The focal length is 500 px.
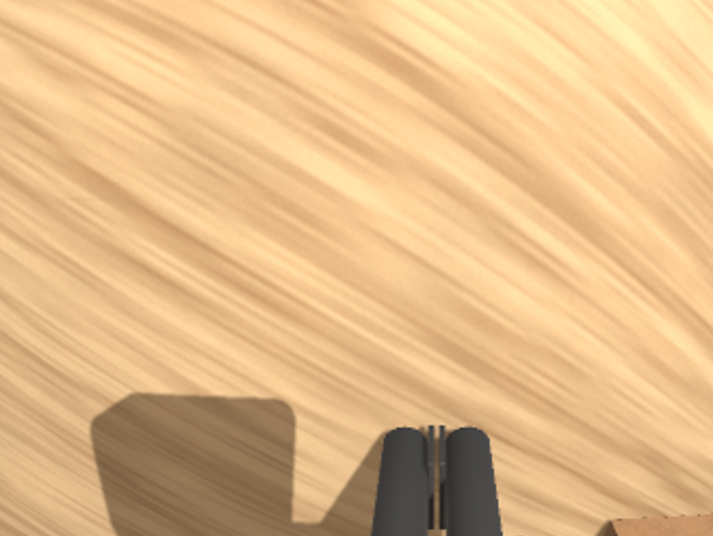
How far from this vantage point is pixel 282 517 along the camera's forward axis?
134 mm

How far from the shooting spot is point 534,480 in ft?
0.400

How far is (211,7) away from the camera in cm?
9.2

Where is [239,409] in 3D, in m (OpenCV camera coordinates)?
(-0.031, 0.035, 0.122)

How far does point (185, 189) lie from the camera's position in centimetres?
10.5

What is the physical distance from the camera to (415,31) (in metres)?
0.090

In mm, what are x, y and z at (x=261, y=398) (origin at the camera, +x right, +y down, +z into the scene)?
(-24, 32, 120)

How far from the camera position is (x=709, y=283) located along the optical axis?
0.099 metres

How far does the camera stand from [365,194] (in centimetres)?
10.2

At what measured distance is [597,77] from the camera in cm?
8.9

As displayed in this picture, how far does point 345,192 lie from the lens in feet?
0.335
